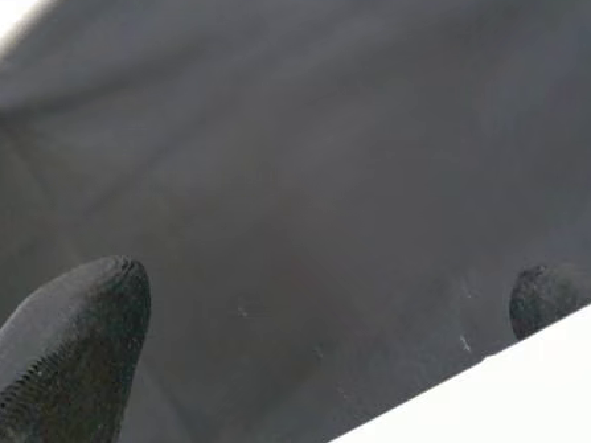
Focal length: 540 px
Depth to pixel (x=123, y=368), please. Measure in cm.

Its depth is about 8.6 centimetres.

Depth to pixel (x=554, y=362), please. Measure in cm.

Its depth is about 6.1 centimetres.

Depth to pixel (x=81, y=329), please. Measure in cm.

Its depth is about 7.5 centimetres.

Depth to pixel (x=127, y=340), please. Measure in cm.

Its depth is about 8.7 centimetres.

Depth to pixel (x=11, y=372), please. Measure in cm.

Its depth is about 6.4 centimetres.

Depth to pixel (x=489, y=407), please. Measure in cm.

Its depth is about 6.0 centimetres.

